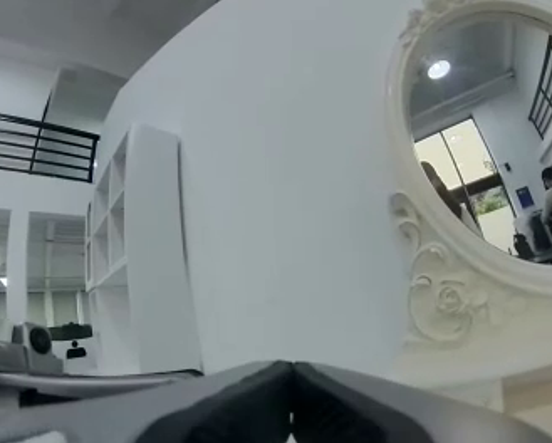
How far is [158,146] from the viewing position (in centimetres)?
115.8

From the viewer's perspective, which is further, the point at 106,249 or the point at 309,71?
the point at 106,249

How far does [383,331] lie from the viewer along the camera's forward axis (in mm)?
503

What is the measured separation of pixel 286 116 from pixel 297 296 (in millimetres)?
557

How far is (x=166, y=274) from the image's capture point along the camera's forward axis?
38.46 inches

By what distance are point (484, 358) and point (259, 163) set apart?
0.798 meters

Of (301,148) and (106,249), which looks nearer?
(301,148)

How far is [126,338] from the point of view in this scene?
1.277m

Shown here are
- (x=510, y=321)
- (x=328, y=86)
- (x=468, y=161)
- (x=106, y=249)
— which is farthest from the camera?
(x=106, y=249)

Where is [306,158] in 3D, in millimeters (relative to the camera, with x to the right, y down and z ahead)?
(85, -181, 713)

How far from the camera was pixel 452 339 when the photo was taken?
0.374m

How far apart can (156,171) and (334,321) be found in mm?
989

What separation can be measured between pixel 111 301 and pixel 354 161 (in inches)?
58.09

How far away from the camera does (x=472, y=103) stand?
466 mm

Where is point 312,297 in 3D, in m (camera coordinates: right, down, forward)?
(0.096, 0.200, 0.638)

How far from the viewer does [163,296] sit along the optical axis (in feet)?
3.053

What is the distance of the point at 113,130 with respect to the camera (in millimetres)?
2538

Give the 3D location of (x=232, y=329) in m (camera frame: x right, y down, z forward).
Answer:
(-0.155, 0.374, 0.828)

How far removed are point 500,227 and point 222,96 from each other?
1.113 meters

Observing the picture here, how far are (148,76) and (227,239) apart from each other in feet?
6.460

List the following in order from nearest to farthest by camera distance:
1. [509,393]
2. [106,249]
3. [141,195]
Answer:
[509,393] → [141,195] → [106,249]

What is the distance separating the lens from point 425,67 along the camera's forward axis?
49.7 cm

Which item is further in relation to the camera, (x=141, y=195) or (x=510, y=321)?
(x=141, y=195)
